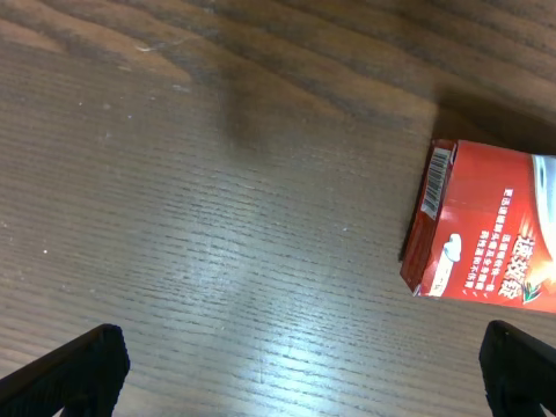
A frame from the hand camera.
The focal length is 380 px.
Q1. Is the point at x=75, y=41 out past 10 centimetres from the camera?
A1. Yes

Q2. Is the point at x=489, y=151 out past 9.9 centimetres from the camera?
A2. Yes

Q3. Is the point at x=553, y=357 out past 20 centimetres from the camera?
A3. No

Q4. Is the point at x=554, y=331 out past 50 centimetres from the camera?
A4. No

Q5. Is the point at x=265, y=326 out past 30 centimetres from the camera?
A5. No

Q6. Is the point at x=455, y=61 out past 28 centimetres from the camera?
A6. No

